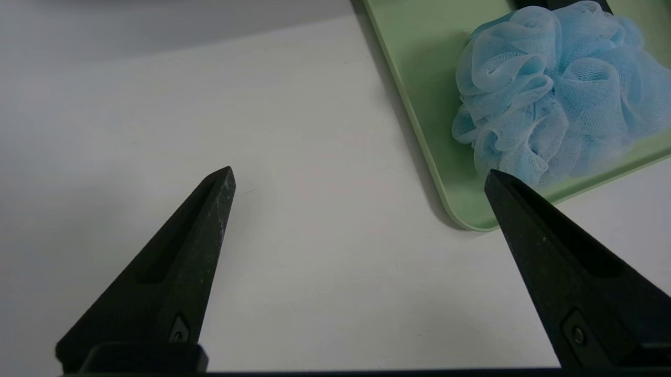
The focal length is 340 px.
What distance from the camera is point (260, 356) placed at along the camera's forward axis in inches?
9.28

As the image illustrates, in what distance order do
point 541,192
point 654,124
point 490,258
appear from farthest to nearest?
point 541,192 > point 490,258 > point 654,124

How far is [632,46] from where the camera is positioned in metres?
0.22

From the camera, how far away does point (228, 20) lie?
0.28 m

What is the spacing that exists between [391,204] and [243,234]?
0.394 feet

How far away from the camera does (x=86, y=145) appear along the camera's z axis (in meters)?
0.24

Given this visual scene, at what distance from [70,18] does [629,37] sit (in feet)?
1.31

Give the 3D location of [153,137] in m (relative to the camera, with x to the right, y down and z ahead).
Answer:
(-0.136, -0.040, 0.251)

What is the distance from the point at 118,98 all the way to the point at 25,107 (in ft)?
0.19

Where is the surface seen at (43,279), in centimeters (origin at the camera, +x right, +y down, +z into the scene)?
(-19.1, 5.8, 21.9)

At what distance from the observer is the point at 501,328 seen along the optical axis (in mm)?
277

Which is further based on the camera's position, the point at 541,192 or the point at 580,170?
the point at 541,192

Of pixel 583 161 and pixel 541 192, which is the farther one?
pixel 541 192

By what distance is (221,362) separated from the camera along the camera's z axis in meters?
0.23

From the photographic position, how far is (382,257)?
26.9 centimetres

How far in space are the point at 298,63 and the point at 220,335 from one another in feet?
0.73

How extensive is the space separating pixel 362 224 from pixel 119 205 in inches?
7.02

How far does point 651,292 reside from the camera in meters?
0.07

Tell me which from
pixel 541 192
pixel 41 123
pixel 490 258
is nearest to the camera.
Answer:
pixel 41 123

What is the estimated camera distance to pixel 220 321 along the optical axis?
235 mm

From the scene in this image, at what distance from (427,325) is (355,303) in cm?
6.1

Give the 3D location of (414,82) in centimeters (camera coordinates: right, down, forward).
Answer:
(7.2, -9.8, 30.5)

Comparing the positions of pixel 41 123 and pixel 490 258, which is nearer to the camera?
pixel 41 123
